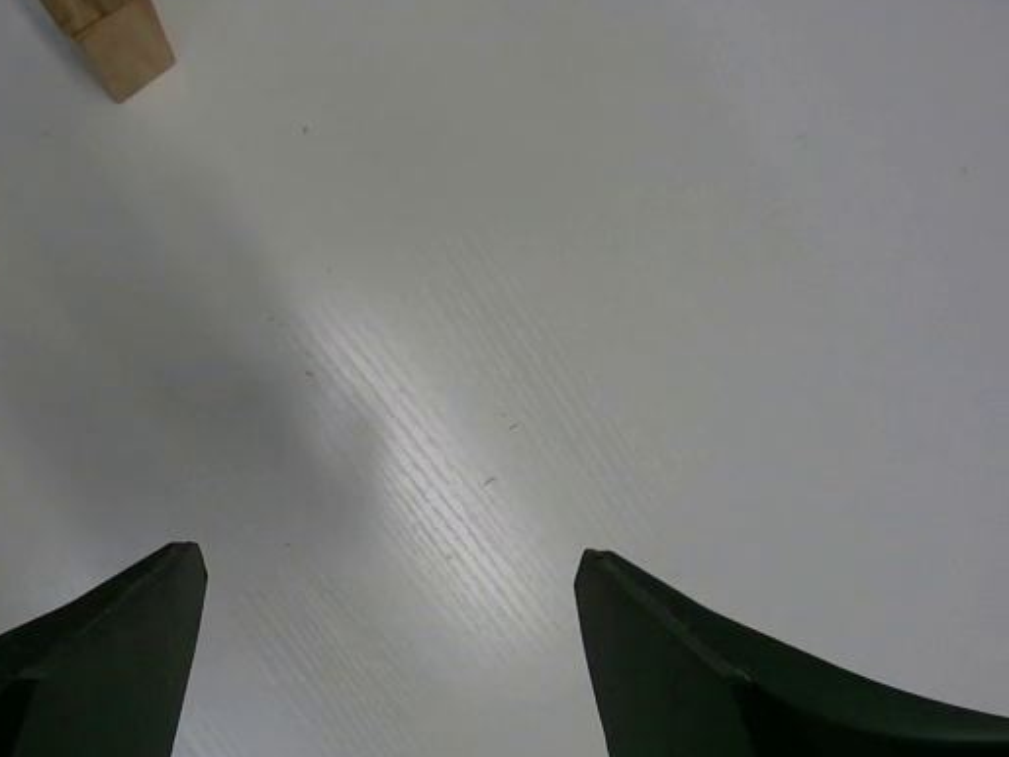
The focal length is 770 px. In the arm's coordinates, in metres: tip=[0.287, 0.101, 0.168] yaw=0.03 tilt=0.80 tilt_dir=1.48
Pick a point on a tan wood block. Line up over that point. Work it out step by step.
Tan wood block: at (130, 51)
Spot straight below the gripper: (334, 482)
Offset right in the picture ≈ -0.074 m
Offset up in the picture ≈ 0.161 m
Picture right, in the arm's axes = (cos(yaw), sin(yaw)) = (cos(0.03), sin(0.03)) = (1.000, 0.030)
Picture up, in the arm's axes = (-sin(yaw), cos(yaw)) = (-0.030, 1.000)
Move = offset right × picture right + offset up × picture up = -0.074 × (1.000, 0.030) + 0.161 × (-0.030, 1.000) = (-0.079, 0.159) m
New position = tip + move = (0.287, 0.101) + (-0.079, 0.159) = (0.208, 0.260) m
Length of the move = √((-0.079)² + 0.159²) = 0.178 m
Lined up before moving (within 0.02 m)? 0.178 ≥ 0.02, so no
